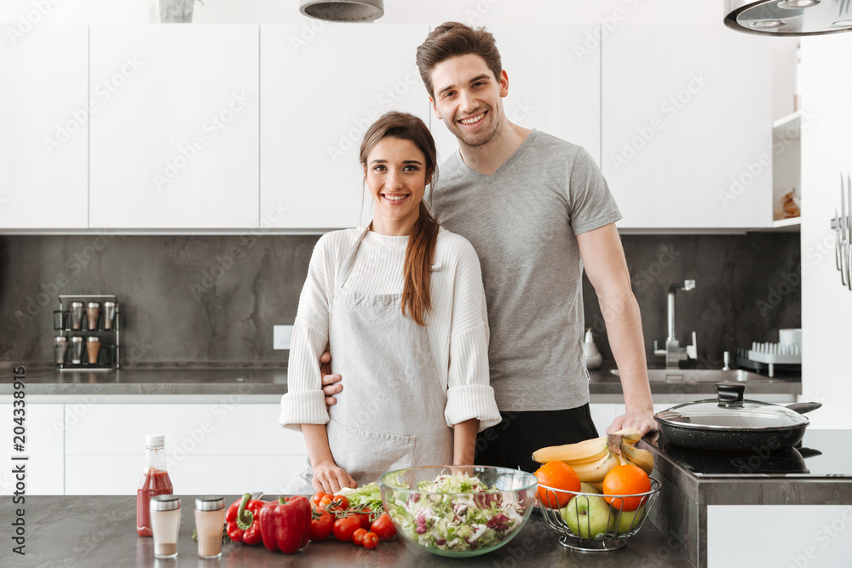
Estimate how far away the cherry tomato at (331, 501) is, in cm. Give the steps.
Endpoints: (318, 502), (349, 505)
True span ≈ 4.9 cm
Span in pixels = √((349 - 318)² + (505 - 502)²) = 31 px
Focal length ≈ 710 px
Depth = focal length × true span / span in pixels = 710 × 4.9 / 31 = 112.2 cm
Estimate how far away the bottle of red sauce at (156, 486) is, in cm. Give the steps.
Endpoints: (151, 435), (151, 536)
True span ≈ 15.1 cm
Span in pixels = 536 - 435 = 101 px
Depth = focal length × true span / span in pixels = 710 × 15.1 / 101 = 106.1 cm
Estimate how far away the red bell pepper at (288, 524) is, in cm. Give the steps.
Endpoints: (285, 497), (285, 553)
True span ≈ 7.9 cm
Span in pixels = 553 - 497 = 56 px
Depth = focal length × true span / span in pixels = 710 × 7.9 / 56 = 100.2 cm
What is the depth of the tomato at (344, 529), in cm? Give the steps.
Endpoints: (332, 527), (361, 527)
True span ≈ 4.3 cm
Span in pixels = 361 - 332 = 29 px
Depth = focal length × true span / span in pixels = 710 × 4.3 / 29 = 105.3 cm
